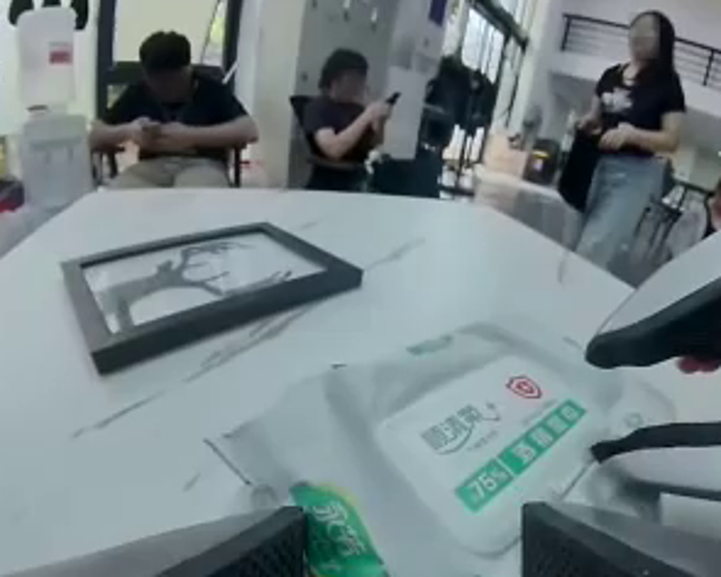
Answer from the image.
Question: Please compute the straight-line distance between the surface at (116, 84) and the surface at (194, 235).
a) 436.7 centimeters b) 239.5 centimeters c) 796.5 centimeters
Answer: b) 239.5 centimeters

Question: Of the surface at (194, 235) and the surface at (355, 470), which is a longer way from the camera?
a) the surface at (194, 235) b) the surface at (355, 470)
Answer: a) the surface at (194, 235)

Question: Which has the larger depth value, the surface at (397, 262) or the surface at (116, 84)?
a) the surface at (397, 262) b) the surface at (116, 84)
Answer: b) the surface at (116, 84)

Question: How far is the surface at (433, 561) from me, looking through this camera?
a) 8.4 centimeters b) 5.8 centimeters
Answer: a) 8.4 centimeters

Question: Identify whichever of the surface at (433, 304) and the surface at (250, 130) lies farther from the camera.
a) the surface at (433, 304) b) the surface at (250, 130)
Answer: b) the surface at (250, 130)

